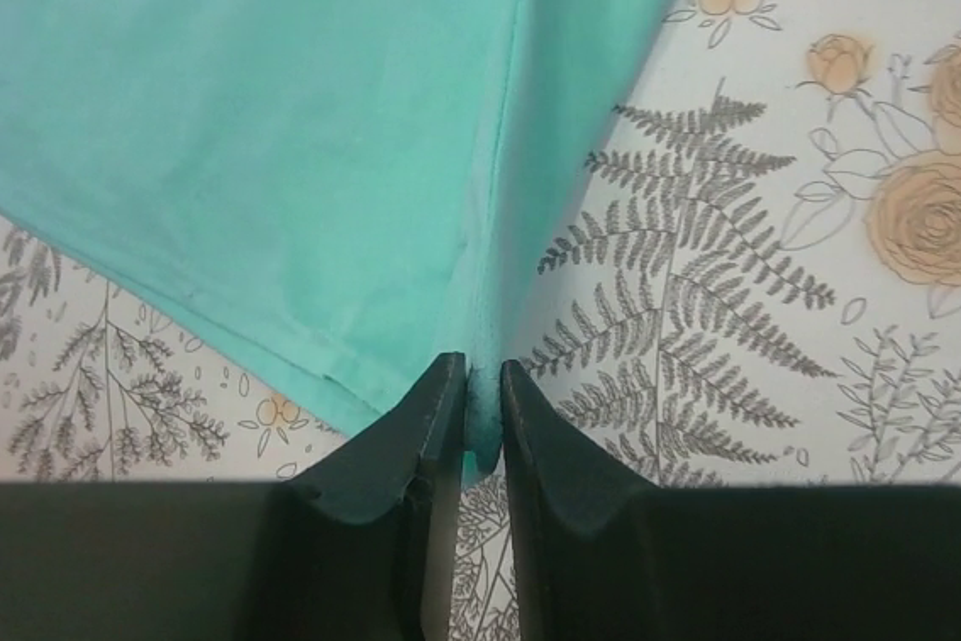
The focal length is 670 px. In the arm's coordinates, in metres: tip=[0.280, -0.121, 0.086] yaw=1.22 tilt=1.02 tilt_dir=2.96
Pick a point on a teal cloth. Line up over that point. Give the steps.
Teal cloth: at (300, 105)
Where the gripper would land: (478, 371)
Gap right in the image ~ -0.091 m
Gap up in the image ~ 0.099 m
Image right, in the arm's axes = (cos(yaw), sin(yaw)) = (cos(1.22), sin(1.22)) = (0.344, 0.939)
Image up, in the arm's axes = (-sin(yaw), cos(yaw)) = (-0.939, 0.344)
Move = gap right * image right + gap up * image up = -0.091 * (0.344, 0.939) + 0.099 * (-0.939, 0.344) = (-0.124, -0.051) m
Target = tip + move = (0.280, -0.121) + (-0.124, -0.051) = (0.156, -0.172) m
Distance to move = sqrt((-0.124)**2 + (-0.051)**2) = 0.134 m
Lined up before the move (within 0.02 m)? 0.134 >= 0.02, so no
